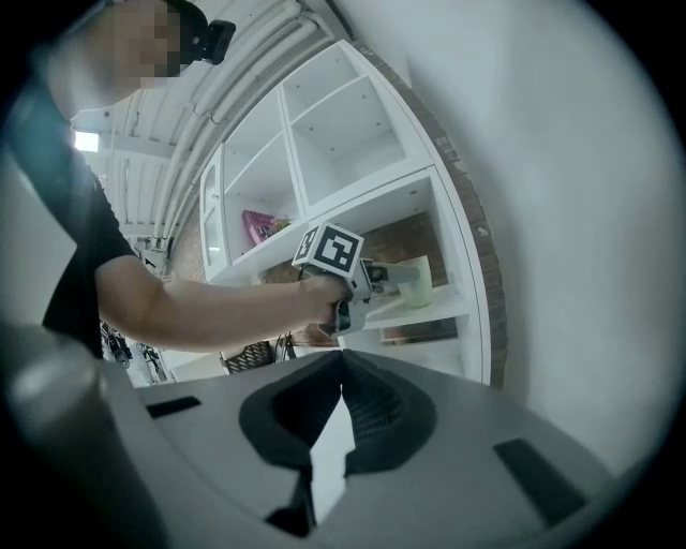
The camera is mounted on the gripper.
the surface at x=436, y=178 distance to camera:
23.1 centimeters
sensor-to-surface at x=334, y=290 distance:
22.4 centimeters
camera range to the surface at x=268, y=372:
6.8 centimeters
